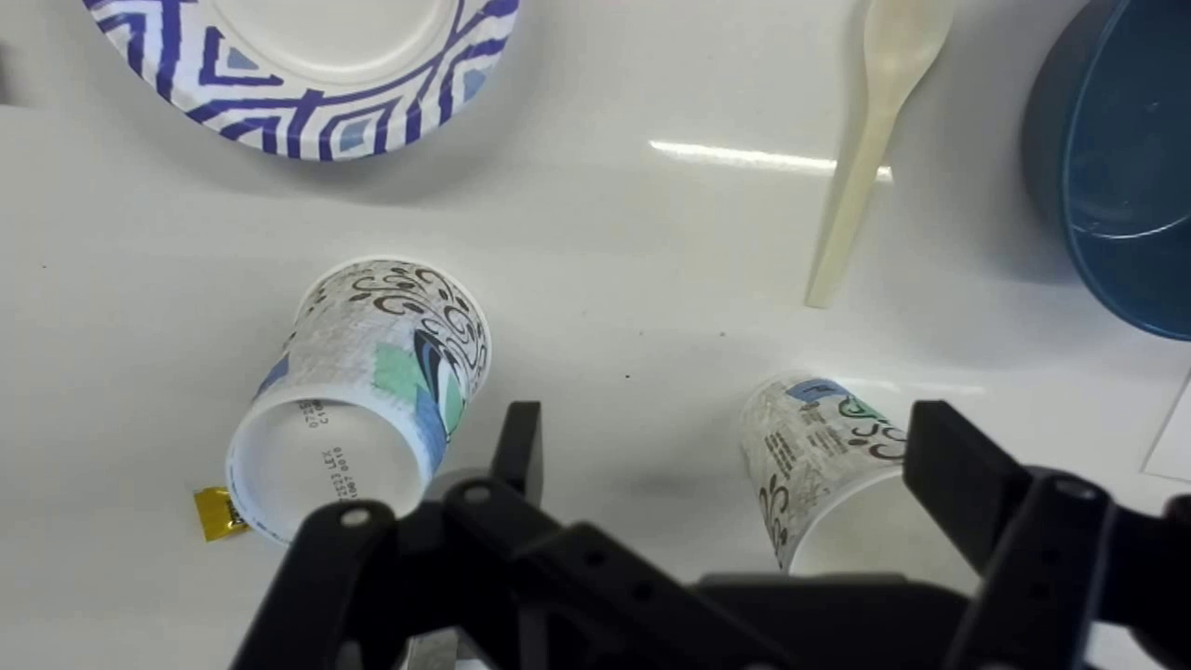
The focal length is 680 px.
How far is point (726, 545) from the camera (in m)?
0.379
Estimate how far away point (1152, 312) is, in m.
0.278
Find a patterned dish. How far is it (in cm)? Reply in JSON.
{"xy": [308, 108], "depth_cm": 25.9}
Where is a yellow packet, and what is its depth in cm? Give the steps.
Position in the image: (220, 519)
Endpoints: (213, 488), (227, 535)
Size in pixels = √((227 − 213)² + (535 − 488)²) = 49 px
Actual size ≈ 2.5 cm
Depth = focal length × actual size ÷ size in pixels = 680 × 2.5 ÷ 49 = 34.7 cm
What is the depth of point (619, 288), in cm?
31.8
